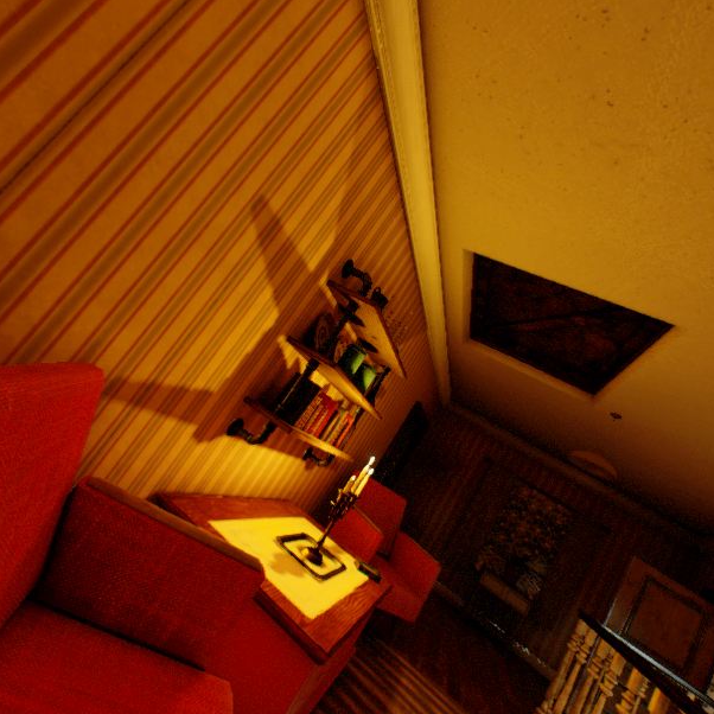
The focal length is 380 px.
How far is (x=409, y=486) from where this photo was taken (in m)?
7.62

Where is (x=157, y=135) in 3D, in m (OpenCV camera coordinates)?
(-0.63, -0.70, 1.19)

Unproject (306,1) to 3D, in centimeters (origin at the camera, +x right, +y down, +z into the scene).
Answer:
(-19, -132, 139)

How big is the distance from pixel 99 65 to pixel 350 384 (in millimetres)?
1840

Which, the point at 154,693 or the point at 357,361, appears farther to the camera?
the point at 357,361

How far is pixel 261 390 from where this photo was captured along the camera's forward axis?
2308mm

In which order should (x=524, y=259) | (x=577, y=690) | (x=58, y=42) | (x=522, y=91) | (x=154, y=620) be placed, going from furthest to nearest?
(x=577, y=690) → (x=524, y=259) → (x=522, y=91) → (x=154, y=620) → (x=58, y=42)

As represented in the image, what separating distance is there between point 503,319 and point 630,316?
4.52 ft

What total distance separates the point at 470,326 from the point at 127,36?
4127 millimetres

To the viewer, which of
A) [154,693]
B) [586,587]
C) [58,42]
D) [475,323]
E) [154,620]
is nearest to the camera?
[58,42]

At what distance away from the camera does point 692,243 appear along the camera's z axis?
196cm

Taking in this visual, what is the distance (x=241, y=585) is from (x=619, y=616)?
6.34m

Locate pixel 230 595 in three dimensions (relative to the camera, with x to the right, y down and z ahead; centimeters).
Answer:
(-43, 82, 130)

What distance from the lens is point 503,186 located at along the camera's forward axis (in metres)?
2.34

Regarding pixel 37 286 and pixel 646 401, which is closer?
pixel 37 286

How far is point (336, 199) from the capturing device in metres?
2.06

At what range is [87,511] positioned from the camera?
1.16m

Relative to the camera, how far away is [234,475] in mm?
2494

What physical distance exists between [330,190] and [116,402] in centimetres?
142

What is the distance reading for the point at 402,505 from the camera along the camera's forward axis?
452 centimetres

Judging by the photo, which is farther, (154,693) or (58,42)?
(154,693)

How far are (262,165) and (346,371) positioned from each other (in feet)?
4.47

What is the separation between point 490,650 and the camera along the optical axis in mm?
5543
